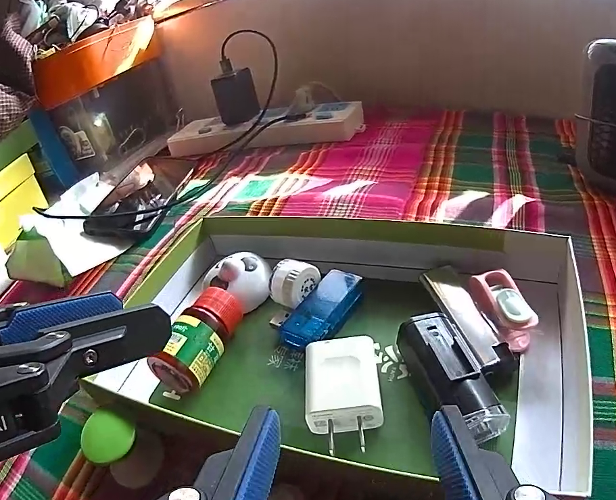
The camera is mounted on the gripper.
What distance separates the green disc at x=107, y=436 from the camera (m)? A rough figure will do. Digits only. 0.16
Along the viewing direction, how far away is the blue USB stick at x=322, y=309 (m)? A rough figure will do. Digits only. 0.22
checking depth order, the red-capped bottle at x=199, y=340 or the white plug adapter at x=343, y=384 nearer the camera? white plug adapter
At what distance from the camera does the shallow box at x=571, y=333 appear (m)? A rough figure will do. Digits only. 0.17
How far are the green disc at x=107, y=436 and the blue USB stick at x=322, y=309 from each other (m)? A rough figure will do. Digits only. 0.13
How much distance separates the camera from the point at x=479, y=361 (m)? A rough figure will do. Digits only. 0.17
